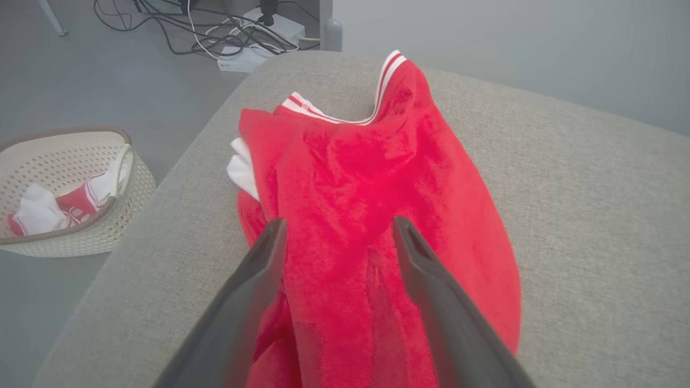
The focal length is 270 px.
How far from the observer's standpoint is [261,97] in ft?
0.901

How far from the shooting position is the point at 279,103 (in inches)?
10.61

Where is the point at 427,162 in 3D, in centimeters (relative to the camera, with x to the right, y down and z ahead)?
(5.8, -1.7, 18.2)

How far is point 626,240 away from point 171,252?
34.0cm

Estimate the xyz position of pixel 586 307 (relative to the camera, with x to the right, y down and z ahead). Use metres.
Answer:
(0.160, 0.079, 0.168)

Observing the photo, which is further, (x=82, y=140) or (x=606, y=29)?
(x=82, y=140)

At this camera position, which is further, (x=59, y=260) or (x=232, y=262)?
(x=59, y=260)

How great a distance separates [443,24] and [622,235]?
45.6 cm

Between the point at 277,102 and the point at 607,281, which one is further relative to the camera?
the point at 277,102

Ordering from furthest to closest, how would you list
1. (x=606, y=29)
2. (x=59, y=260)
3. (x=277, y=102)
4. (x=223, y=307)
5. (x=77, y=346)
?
(x=59, y=260), (x=606, y=29), (x=277, y=102), (x=77, y=346), (x=223, y=307)

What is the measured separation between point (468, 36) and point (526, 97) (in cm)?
27.6

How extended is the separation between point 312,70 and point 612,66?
54.7 cm

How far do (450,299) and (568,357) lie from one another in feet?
0.512

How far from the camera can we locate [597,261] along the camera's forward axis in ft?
0.609

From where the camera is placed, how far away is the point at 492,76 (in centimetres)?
54.5

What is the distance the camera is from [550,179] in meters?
0.226

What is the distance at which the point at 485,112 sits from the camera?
272 millimetres

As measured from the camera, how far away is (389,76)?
7.74 inches

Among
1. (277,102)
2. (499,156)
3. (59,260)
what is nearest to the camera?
(499,156)

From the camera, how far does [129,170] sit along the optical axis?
21.35 inches

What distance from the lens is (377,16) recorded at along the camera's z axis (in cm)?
52.5

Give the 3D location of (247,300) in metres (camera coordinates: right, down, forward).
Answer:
(-0.024, 0.029, 0.068)

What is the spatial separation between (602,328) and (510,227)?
0.266 feet
